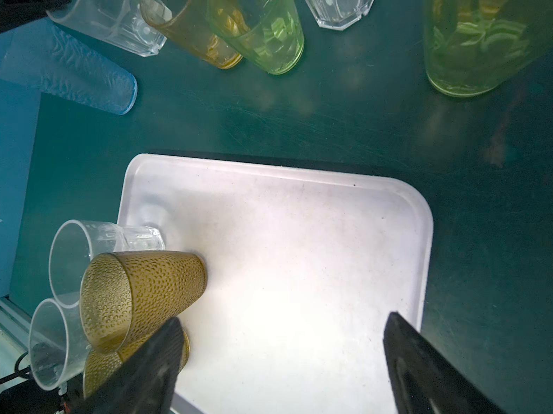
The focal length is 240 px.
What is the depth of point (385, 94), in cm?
21.1
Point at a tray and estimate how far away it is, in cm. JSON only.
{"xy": [312, 244], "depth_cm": 22.5}
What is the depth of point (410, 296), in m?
0.187
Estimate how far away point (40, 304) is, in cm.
26.0
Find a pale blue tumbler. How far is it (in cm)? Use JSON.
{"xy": [36, 56], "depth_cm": 26.6}
